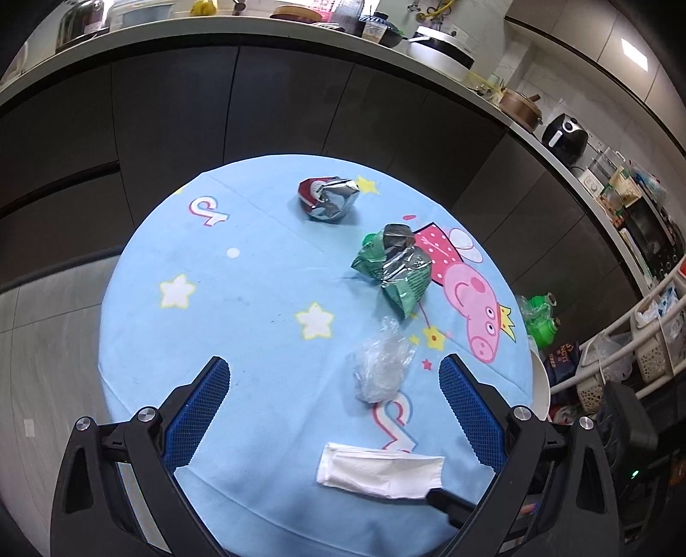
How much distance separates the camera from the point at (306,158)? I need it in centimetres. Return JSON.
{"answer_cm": 40.9}
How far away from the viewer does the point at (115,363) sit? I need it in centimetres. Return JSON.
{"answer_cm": 15.9}
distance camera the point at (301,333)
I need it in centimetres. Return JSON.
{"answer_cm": 23.8}
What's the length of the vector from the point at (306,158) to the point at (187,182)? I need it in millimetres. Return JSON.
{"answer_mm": 528}
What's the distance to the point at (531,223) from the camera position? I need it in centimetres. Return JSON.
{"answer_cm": 110.0}
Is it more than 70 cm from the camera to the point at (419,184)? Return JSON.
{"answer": true}
